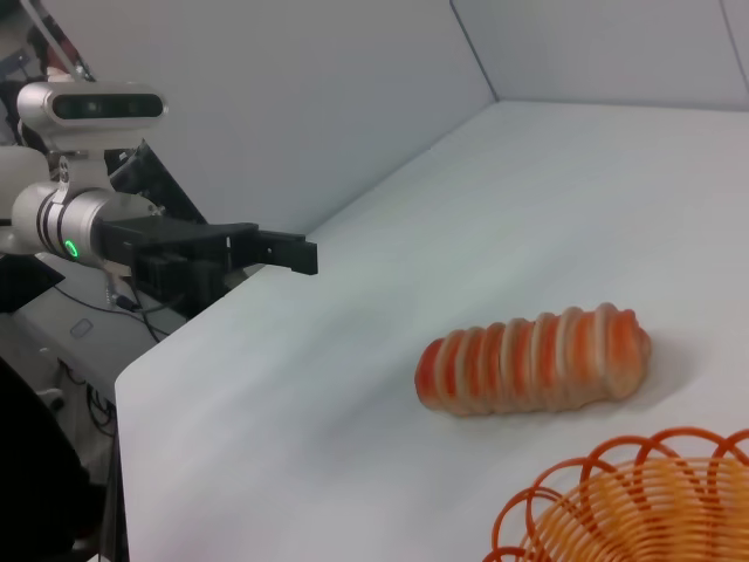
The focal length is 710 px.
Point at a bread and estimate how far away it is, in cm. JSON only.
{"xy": [533, 360], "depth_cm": 39.4}
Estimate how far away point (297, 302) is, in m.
0.740
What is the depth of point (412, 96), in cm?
88.4
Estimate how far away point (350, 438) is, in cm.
49.7
